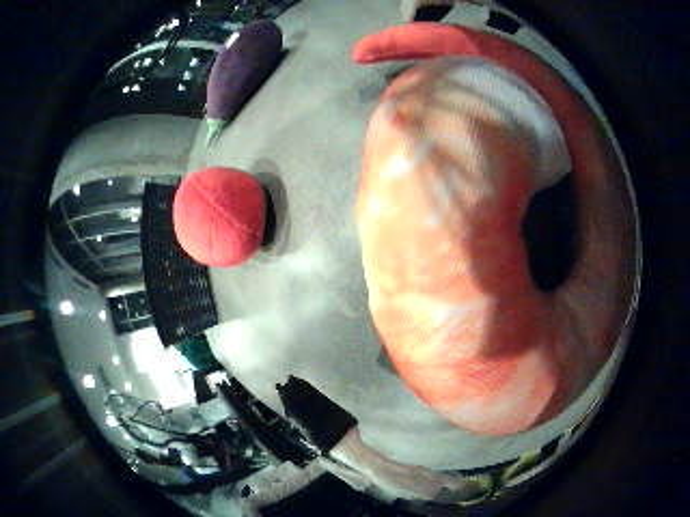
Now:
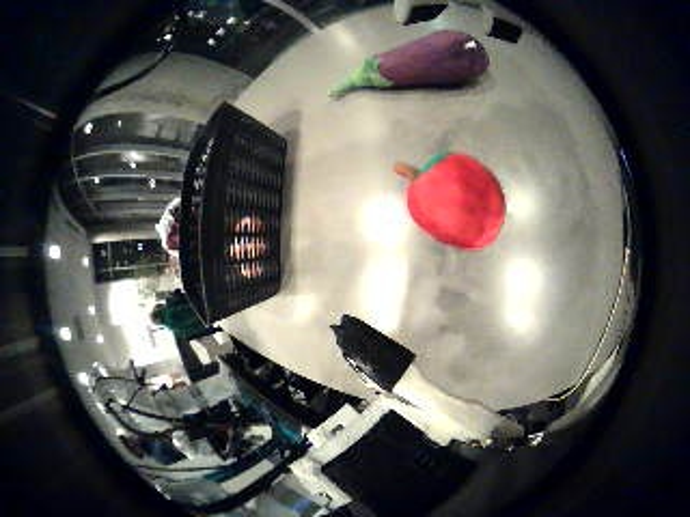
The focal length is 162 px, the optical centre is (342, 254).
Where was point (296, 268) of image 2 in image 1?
[216, 298]
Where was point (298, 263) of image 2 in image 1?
[216, 294]
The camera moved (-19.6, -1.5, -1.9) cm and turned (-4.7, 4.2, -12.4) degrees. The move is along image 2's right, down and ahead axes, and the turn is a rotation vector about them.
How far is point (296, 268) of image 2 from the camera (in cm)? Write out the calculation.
Same point in image 1: (216, 298)
Lens distortion: too large to triangulate
Depth ≈ 26.2 cm
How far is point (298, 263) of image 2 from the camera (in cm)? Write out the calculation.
Same point in image 1: (216, 294)
Lens distortion: too large to triangulate
Depth ≈ 25.9 cm
